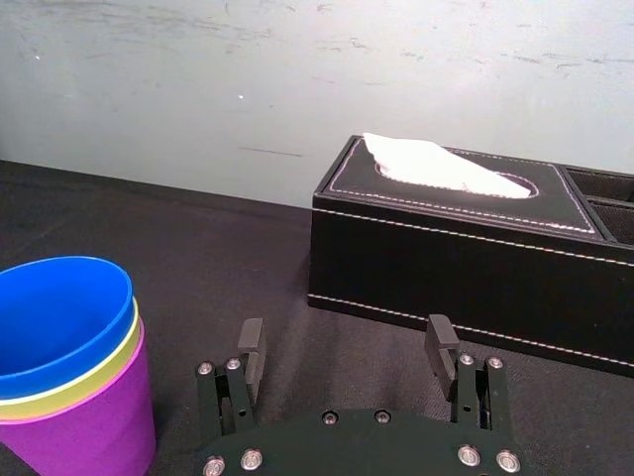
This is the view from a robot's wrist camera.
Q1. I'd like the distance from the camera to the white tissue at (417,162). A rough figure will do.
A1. approx. 27 centimeters

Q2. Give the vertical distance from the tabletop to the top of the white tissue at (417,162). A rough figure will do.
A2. approx. 11 centimeters

